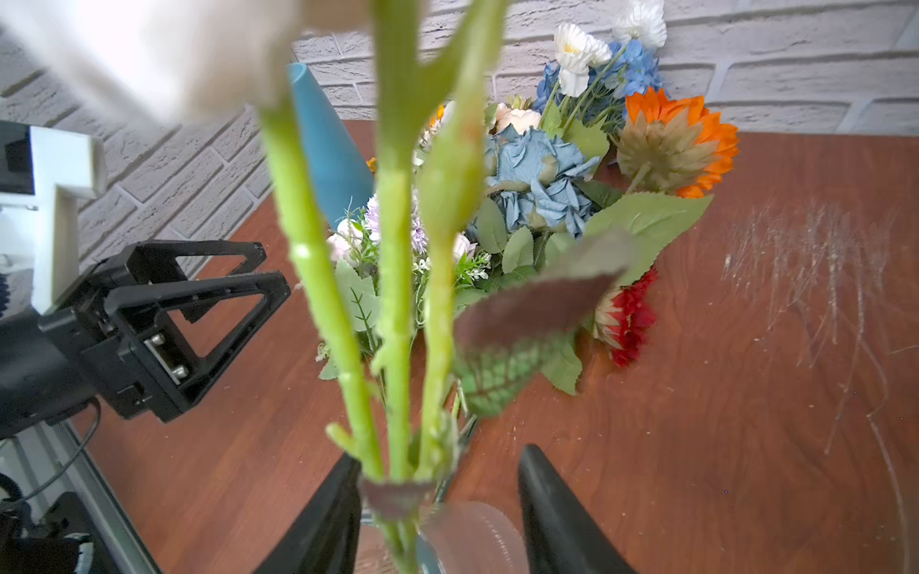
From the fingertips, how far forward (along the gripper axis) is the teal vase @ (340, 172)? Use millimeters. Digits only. 392
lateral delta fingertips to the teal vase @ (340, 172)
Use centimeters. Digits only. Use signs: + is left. 14.5
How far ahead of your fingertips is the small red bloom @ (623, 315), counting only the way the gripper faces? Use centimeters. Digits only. 18.4
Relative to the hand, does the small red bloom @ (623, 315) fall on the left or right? right
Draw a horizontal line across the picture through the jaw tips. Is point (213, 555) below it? yes
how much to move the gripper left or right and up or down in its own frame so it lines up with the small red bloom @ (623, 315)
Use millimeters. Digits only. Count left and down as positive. (-159, 66)
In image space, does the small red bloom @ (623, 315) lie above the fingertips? yes
